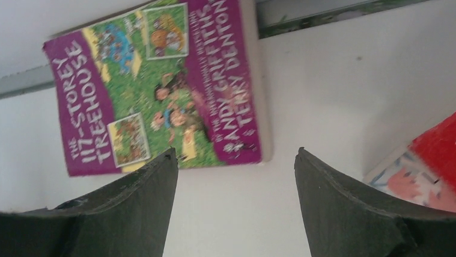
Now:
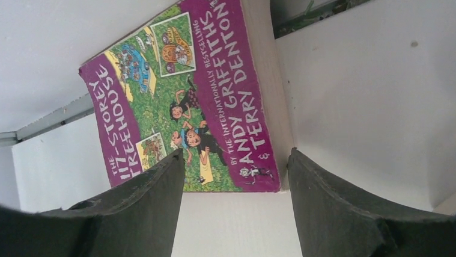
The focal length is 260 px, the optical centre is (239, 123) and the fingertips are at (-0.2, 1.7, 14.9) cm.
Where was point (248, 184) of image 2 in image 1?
[231, 158]
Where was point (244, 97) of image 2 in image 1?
[234, 81]
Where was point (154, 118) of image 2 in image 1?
[134, 99]
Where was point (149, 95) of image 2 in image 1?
[131, 77]
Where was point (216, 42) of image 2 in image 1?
[212, 32]
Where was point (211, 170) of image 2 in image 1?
[194, 147]
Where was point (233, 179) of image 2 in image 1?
[216, 154]
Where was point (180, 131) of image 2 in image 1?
[164, 112]
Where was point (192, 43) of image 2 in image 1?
[186, 31]
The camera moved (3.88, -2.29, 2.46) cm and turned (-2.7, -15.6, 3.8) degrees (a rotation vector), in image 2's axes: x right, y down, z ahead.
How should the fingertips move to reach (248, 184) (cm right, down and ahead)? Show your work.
In image 1: (231, 158)
Lens distortion: small
With the camera's turn undone = (231, 158) rotated by (2.7, 15.6, -3.8) degrees = (305, 144)
Shift in x = 305 - 248 = 57 px
Pixels from centre = 305 - 239 = 66 px
Depth = (focal length * move right - pixels from centre * move ahead) / shift = (260 * 3.88 - 66 * 2.46) / 57 = (1008.8 - 162.36) / 57 = 846.44 / 57 = 14.8 cm
Right of the camera = (x - centre x) * depth / focal length = (248 - 239) * 14.8 / 260 = 0.5 cm
Down from the camera = (y - centre y) * depth / focal length = (184 - 123) * 14.8 / 260 = 3.5 cm
Offset = (right, down, depth) - fingertips = (0.5, 3.5, 14.8) - (-0.2, 1.7, 14.9) = (0.7, 1.8, -0.1) cm
Is that point where the fingertips would close? maybe
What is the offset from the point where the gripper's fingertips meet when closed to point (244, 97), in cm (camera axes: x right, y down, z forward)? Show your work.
In image 1: (234, 81)
Lens distortion: small
With the camera's turn undone = (234, 81) rotated by (2.7, 15.6, -3.8) degrees = (303, 65)
Shift in x = 303 - 244 = 59 px
Pixels from centre = 303 - 239 = 64 px
Depth = (focal length * move right - pixels from centre * move ahead) / shift = (260 * 3.88 - 64 * 2.46) / 59 = (1008.8 - 157.44) / 59 = 851.36 / 59 = 14.4 cm
Right of the camera = (x - centre x) * depth / focal length = (244 - 239) * 14.4 / 260 = 0.3 cm
Down from the camera = (y - centre y) * depth / focal length = (97 - 123) * 14.4 / 260 = -1.4 cm
Offset = (right, down, depth) - fingertips = (0.3, -1.4, 14.4) - (-0.2, 1.7, 14.9) = (0.5, -3.1, -0.5) cm
Is that point where the fingertips would close? no
